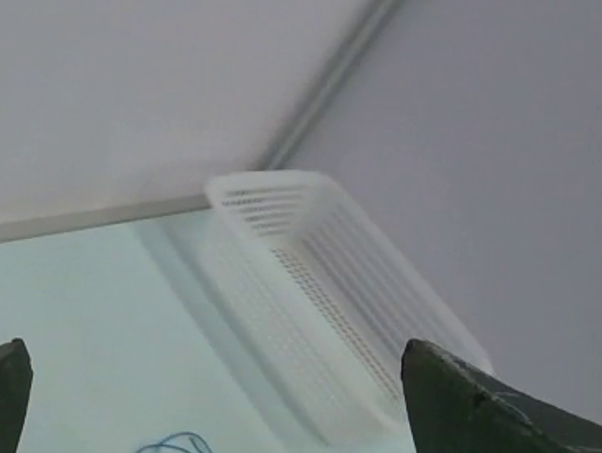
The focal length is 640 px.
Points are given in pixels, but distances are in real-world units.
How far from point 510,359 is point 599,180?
0.755 ft

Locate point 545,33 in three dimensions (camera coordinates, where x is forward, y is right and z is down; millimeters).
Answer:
(733, 256, -202)

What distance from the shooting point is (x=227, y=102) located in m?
0.775

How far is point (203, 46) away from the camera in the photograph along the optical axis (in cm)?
67.0

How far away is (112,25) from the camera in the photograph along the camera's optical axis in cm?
56.5

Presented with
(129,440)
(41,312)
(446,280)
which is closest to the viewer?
(129,440)

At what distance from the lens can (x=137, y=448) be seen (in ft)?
1.790

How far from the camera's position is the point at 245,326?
729 mm

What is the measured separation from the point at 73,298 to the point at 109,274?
61 millimetres

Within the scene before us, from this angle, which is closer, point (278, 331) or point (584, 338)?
point (278, 331)

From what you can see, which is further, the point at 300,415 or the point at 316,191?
the point at 316,191

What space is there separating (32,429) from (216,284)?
0.300m

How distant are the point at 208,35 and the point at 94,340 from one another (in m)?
0.327

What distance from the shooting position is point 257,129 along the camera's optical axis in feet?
2.849

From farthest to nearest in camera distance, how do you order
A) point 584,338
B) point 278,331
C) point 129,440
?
1. point 584,338
2. point 278,331
3. point 129,440

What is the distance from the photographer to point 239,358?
701mm

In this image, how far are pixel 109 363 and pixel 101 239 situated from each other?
16.9cm

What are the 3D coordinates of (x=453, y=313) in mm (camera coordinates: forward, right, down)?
(830, 189, 111)

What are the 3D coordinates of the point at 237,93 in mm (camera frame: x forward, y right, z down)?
(774, -77, -157)

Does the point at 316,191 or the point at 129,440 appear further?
the point at 316,191

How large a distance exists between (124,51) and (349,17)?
12.74 inches

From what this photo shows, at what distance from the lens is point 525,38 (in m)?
0.744

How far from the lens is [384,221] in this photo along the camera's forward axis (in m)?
0.874
